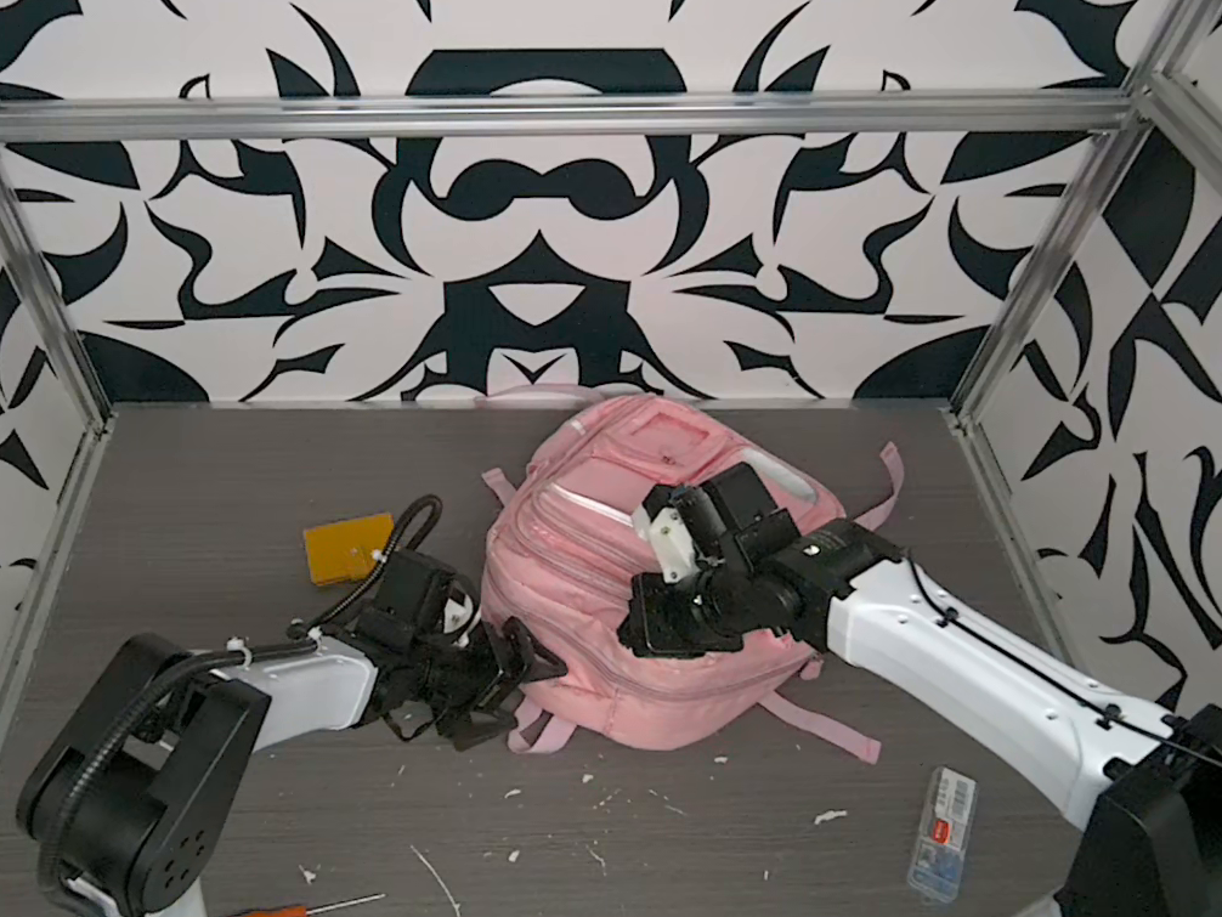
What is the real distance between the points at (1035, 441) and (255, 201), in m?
0.988
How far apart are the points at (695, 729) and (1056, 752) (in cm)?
43.0
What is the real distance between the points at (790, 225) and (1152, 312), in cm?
38.0
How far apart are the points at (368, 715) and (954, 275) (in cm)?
91.0
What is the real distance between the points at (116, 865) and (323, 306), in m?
0.821
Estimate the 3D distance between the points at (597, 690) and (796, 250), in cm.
60.3
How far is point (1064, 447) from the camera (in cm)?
108.7
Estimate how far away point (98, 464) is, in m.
1.215
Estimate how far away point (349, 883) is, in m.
0.849
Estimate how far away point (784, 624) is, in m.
0.608
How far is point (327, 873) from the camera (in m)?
0.857
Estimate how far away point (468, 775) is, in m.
0.917
